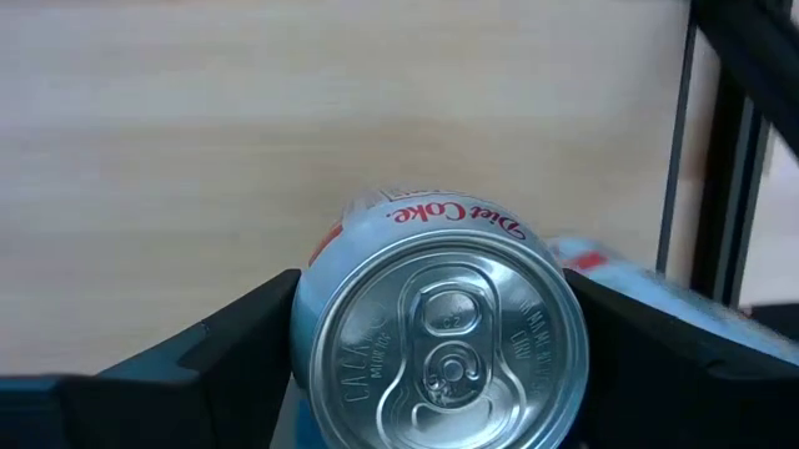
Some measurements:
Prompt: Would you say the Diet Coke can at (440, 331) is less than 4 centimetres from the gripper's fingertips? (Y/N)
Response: Y.

